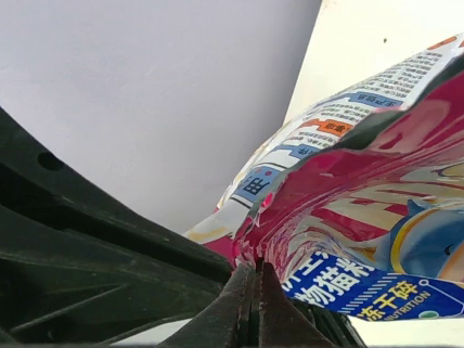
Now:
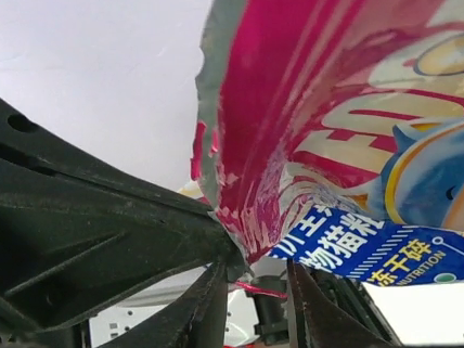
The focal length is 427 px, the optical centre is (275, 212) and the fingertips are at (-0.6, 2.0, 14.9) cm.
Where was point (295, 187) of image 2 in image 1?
[306, 235]
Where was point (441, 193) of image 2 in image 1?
[440, 249]
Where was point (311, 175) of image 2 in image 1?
[326, 228]
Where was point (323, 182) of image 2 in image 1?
[335, 235]
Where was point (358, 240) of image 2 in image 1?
[351, 280]
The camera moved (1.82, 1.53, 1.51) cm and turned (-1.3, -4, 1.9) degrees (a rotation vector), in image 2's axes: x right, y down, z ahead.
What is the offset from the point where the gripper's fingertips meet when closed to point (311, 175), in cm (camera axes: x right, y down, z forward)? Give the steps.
Match in image 1: (326, 228)
Lens distortion: small
Corrected for the turn = (326, 228) rotated by (1.3, 4, -1.9) degrees = (357, 216)
Shift in x = 357 - 311 = 46 px
Pixels from centre = 357 - 275 = 82 px
Depth = (focal length · move right - pixels from centre · move ahead) / shift = (427 · 1.82 - 82 · 1.51) / 46 = (777.14 - 123.82) / 46 = 653.32 / 46 = 14.2 cm
Right of the camera = (x - centre x) · depth / focal length = (311 - 275) · 14.2 / 427 = 1.2 cm
Down from the camera = (y - centre y) · depth / focal length = (175 - 212) · 14.2 / 427 = -1.2 cm
From the fingertips = (right, down, depth) - fingertips = (1.2, -1.2, 14.2) - (-0.6, 2.0, 14.9) = (1.8, -3.2, -0.7) cm
Would closing now pinch that exact spot? no
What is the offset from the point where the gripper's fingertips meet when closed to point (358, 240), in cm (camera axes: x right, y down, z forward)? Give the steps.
Match in image 1: (351, 280)
Lens distortion: small
Corrected for the turn = (351, 280) rotated by (1.3, 4, -1.9) degrees = (384, 268)
Shift in y = 268 - 240 = 28 px
Pixels from centre = 268 - 212 = 56 px
Depth = (focal length · move down - pixels from centre · move ahead) / shift = (427 · 1.53 - 56 · 1.51) / 28 = (653.31 - 84.56) / 28 = 568.75 / 28 = 20.3 cm
Right of the camera = (x - centre x) · depth / focal length = (358 - 275) · 20.3 / 427 = 3.9 cm
Down from the camera = (y - centre y) · depth / focal length = (240 - 212) · 20.3 / 427 = 1.3 cm
From the fingertips = (right, down, depth) - fingertips = (3.9, 1.3, 20.3) - (-0.6, 2.0, 14.9) = (4.5, -0.7, 5.4) cm
Would closing now pinch that exact spot? no
